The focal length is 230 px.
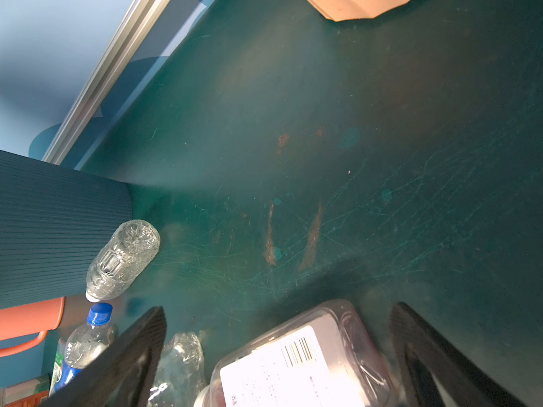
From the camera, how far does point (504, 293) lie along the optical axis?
5.01 inches

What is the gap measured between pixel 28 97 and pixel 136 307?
46.9 cm

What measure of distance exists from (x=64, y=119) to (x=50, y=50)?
137 mm

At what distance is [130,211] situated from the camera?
0.412 metres

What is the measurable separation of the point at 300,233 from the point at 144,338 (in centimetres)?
14.1

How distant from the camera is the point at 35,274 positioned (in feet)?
1.041

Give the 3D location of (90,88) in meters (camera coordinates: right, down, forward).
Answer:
(-0.330, -0.197, 0.399)

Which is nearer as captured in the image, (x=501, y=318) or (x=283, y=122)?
(x=501, y=318)

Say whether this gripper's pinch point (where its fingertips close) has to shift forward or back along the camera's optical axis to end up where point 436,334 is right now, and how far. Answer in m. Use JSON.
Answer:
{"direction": "back", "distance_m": 0.022}

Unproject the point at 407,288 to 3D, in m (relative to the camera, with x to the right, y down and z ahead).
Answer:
(0.089, 0.051, 0.154)

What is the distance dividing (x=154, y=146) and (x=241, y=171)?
235 mm

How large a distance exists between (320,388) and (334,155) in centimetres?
15.2

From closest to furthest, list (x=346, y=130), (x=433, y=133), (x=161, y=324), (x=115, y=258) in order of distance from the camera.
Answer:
(x=161, y=324) < (x=433, y=133) < (x=346, y=130) < (x=115, y=258)

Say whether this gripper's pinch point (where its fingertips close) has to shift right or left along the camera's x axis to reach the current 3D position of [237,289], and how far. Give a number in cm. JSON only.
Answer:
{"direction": "left", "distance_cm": 3.4}

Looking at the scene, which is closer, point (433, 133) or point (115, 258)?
point (433, 133)

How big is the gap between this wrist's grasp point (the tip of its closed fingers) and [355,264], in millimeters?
101

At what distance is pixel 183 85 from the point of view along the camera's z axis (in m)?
0.374

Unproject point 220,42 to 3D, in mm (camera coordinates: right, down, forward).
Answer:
(-76, -227, 327)

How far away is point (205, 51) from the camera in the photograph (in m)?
0.348

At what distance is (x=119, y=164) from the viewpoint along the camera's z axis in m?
0.497

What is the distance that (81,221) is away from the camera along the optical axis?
0.348m

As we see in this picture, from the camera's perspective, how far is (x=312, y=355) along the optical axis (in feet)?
0.476

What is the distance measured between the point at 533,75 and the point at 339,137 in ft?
0.377

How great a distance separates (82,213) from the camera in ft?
1.149

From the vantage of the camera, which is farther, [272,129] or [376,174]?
[272,129]

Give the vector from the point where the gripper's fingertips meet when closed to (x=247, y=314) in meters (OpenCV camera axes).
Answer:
(-0.022, 0.057, 0.133)

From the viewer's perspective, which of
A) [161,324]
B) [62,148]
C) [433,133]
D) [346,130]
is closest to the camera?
[161,324]
